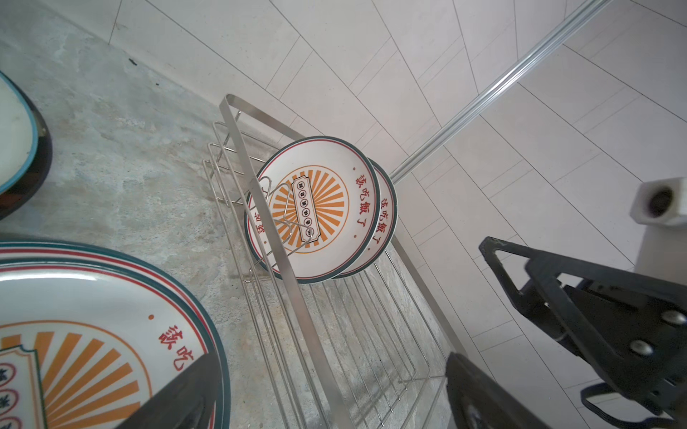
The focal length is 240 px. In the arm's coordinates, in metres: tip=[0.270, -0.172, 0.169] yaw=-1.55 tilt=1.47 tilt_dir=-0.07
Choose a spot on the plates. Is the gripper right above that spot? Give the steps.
Plates: pixel (316, 207)
Where the gripper would land: below the image
Gap right in the image ≈ 0.028 m
Gap up in the image ≈ 0.217 m
Image right, in the arm's axes = (cos(yaw), sin(yaw)) = (cos(-1.55), sin(-1.55)) = (0.021, -1.000)
Image up, in the arm's axes = (-sin(yaw), cos(yaw)) = (1.000, 0.021)
Move = gap right × image right + gap up × image up = 0.028 × (0.021, -1.000) + 0.217 × (1.000, 0.021) = (0.218, -0.023) m
New position = tip + move = (0.270, -0.172) + (0.218, -0.023) = (0.488, -0.195) m
Distance to move = √(0.218² + (-0.023)²) = 0.219 m
Lined up (within 0.02 m)? 0.219 ≥ 0.02, so no
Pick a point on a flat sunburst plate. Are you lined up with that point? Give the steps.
Flat sunburst plate: pixel (74, 334)
Where the gripper would land: below the image
Gap right in the image ≈ -0.089 m
Gap up in the image ≈ 0.041 m
Image right, in the arm's axes = (cos(yaw), sin(yaw)) = (cos(-1.55), sin(-1.55)) = (0.021, -1.000)
Image up, in the arm's axes = (-sin(yaw), cos(yaw)) = (1.000, 0.021)
Move = gap right × image right + gap up × image up = -0.089 × (0.021, -1.000) + 0.041 × (1.000, 0.021) = (0.039, 0.090) m
New position = tip + move = (0.270, -0.172) + (0.039, 0.090) = (0.309, -0.082) m
Distance to move = √(0.039² + 0.090²) = 0.098 m
Lined up (within 0.02 m)? 0.098 ≥ 0.02, so no
